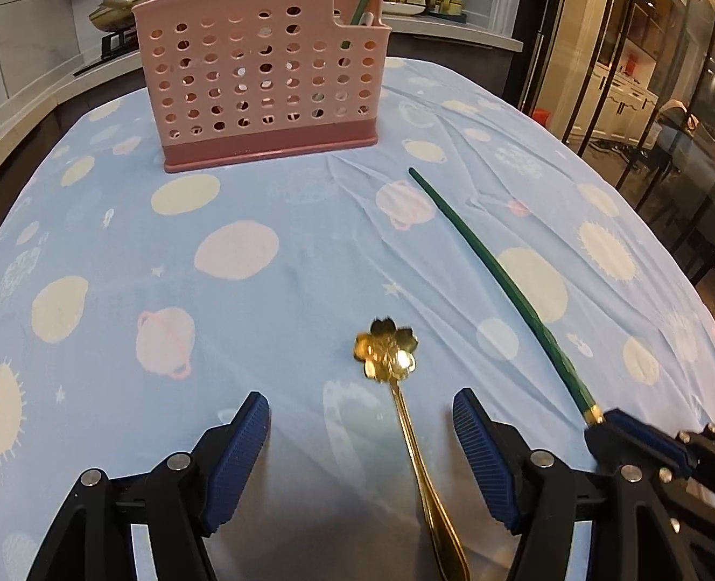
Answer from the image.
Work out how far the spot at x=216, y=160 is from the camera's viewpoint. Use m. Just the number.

0.232

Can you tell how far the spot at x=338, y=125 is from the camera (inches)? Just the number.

9.6

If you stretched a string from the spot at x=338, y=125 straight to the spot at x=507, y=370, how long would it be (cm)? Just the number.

21.6

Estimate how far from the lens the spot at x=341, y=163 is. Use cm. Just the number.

23.8

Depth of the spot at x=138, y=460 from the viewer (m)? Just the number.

0.103

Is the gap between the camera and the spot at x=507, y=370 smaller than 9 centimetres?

No.

